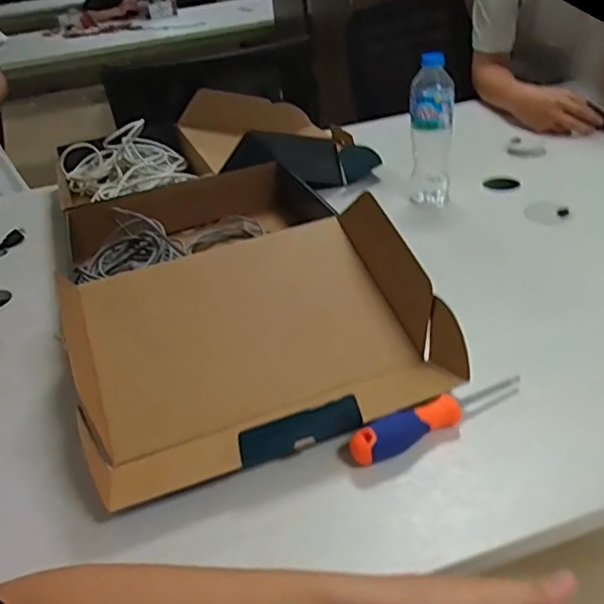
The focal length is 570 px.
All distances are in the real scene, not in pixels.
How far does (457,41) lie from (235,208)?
1040mm

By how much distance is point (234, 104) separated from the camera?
120.5 centimetres

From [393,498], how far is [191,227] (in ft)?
1.975

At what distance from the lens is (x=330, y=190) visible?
3.268 ft

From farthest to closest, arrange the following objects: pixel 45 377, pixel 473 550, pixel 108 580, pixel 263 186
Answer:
pixel 263 186, pixel 45 377, pixel 473 550, pixel 108 580

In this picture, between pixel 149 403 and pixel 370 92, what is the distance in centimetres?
140.5

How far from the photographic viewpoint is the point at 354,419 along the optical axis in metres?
0.507

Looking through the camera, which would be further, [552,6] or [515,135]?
[552,6]

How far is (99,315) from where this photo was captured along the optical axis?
1.998 feet

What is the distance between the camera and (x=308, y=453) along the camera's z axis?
508 millimetres

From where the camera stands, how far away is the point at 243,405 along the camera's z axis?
0.587 metres

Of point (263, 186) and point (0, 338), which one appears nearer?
point (0, 338)

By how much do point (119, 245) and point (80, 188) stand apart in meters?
0.378

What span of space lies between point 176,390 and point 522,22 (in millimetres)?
1251

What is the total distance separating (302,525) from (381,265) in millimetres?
292

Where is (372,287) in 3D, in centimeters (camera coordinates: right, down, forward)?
(8.0, -1.7, 64.7)

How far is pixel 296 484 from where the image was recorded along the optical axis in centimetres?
49.0

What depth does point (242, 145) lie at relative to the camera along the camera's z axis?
0.915 meters

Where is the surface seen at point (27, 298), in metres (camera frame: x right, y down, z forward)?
(-0.392, -0.005, 0.819)

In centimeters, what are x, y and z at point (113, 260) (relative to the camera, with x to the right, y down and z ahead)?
(-26.5, -5.8, 80.4)

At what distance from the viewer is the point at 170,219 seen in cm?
91.2

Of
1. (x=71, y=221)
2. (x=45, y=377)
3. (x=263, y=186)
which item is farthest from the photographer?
(x=263, y=186)

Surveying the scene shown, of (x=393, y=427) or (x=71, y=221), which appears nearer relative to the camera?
(x=393, y=427)
